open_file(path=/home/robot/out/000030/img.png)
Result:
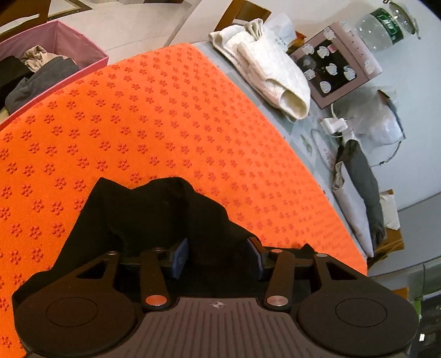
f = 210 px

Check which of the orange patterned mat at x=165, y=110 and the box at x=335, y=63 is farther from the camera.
the box

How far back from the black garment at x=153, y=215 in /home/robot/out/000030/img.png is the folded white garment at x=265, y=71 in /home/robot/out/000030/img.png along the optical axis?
7.9 inches

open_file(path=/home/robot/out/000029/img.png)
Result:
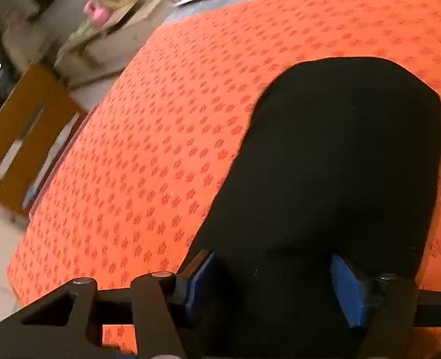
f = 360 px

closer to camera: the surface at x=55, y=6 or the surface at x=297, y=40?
the surface at x=297, y=40

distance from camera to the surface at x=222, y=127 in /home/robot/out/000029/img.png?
14.5 inches

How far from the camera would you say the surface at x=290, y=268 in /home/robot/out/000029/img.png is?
5.0 inches

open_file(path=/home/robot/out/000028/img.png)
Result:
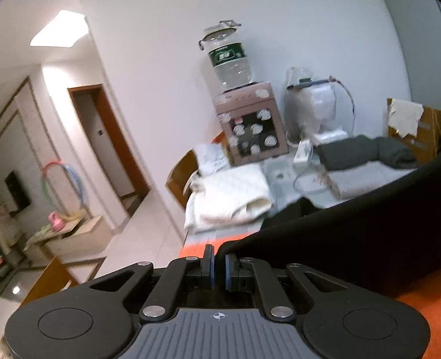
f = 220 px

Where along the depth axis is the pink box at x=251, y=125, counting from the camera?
38.2 inches

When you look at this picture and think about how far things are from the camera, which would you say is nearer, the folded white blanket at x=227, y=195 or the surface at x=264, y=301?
the surface at x=264, y=301

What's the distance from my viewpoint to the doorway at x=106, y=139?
138.3 inches

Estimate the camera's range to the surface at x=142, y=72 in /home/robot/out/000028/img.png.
44.1 inches

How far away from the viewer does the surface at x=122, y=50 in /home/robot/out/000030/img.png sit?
47.6 inches

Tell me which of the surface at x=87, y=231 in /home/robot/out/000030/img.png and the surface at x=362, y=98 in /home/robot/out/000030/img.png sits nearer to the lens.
the surface at x=87, y=231 in /home/robot/out/000030/img.png

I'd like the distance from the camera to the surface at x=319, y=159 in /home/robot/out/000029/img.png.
5.7 inches

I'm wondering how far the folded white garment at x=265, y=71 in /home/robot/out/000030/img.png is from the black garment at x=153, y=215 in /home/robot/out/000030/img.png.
14.1 inches

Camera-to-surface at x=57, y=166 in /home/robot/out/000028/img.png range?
97.2 inches

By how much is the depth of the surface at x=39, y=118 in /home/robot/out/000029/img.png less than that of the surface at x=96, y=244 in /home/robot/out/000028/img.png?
57.7 inches

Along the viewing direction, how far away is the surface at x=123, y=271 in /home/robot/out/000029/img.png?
13.4 inches

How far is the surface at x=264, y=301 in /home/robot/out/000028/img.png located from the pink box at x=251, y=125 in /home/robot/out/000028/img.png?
37.9 inches

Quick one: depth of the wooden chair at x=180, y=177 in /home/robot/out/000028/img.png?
36.5 inches

